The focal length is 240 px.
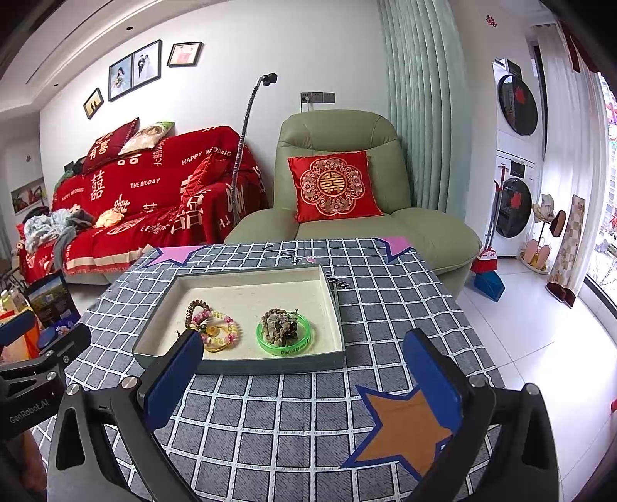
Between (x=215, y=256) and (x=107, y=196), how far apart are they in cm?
174.1

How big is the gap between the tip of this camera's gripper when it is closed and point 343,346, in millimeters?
152

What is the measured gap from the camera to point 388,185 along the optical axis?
1.142 m

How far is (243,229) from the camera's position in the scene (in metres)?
0.835

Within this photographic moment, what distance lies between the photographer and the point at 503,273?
1.315 metres

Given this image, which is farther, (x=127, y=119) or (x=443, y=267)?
(x=127, y=119)

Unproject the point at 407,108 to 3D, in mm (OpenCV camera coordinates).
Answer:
(637, -934, 1100)

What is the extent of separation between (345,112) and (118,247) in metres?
1.491

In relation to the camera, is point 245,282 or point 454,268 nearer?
point 245,282

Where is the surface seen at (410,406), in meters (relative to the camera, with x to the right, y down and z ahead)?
(0.120, 0.157, 0.209)

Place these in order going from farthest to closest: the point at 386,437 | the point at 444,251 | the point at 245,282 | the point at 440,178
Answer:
the point at 440,178
the point at 444,251
the point at 245,282
the point at 386,437

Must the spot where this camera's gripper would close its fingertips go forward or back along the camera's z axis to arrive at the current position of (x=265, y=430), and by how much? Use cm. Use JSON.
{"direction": "forward", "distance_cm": 6.9}

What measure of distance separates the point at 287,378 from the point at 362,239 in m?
0.419

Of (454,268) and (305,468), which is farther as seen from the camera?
(454,268)

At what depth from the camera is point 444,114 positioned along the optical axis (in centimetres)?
78.1

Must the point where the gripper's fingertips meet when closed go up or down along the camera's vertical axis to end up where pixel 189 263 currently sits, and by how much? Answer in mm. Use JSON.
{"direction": "up", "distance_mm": 38}

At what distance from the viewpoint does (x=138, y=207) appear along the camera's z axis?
142.7 centimetres

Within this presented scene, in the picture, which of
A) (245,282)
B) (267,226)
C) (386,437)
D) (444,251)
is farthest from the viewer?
(267,226)

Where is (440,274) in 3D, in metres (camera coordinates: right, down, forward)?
(0.496, 0.038, 0.743)

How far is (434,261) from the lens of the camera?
712 mm

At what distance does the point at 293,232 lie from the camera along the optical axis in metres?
0.922

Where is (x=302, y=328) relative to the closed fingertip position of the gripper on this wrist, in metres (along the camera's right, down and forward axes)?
(0.000, 0.053, 0.192)

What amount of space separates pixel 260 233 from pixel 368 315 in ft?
1.838

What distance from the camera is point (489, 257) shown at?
3.753 feet

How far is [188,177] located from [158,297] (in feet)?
4.168

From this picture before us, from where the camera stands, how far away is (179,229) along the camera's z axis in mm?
944

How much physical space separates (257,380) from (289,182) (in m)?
1.075
